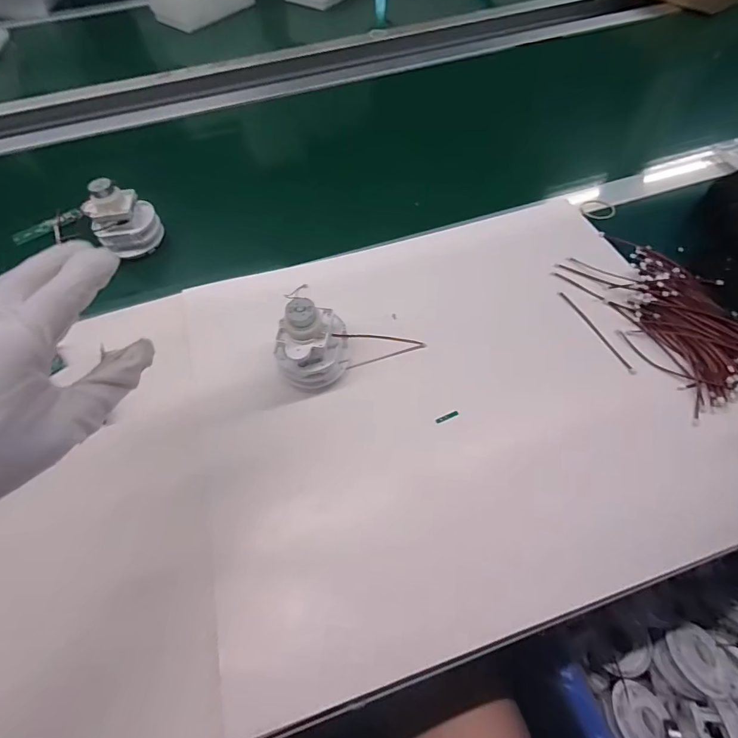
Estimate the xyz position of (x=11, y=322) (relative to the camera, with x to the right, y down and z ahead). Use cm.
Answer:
(-16.0, -2.2, 17.2)

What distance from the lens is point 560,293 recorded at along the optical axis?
1.424 ft

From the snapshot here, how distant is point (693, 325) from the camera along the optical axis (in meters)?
0.392

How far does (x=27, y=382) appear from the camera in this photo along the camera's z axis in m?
0.173

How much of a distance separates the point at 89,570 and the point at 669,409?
524mm

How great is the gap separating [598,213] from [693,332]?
18.9 cm

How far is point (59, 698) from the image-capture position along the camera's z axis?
1.034ft

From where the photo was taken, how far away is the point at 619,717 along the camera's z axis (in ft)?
1.554

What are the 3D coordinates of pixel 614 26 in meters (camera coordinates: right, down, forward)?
(0.500, -0.705, 0.795)

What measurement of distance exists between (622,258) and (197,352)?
46.2 cm

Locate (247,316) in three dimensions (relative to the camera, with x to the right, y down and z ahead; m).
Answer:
(-0.133, -0.060, 0.429)

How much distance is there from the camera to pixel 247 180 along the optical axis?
3.458 feet

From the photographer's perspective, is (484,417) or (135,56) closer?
(484,417)

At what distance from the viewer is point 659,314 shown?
403 millimetres

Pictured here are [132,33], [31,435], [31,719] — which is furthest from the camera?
[132,33]

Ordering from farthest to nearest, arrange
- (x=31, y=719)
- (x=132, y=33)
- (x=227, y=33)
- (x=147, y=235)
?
(x=132, y=33), (x=227, y=33), (x=147, y=235), (x=31, y=719)

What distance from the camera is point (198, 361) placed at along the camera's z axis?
1.304 ft

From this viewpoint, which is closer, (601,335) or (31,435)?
(31,435)

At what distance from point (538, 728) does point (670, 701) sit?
19.4 cm

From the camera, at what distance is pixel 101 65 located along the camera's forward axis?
102.7 cm

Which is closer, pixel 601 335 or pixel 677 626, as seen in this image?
pixel 601 335

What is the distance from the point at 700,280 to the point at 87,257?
0.539 m

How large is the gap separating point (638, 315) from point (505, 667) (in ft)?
1.274
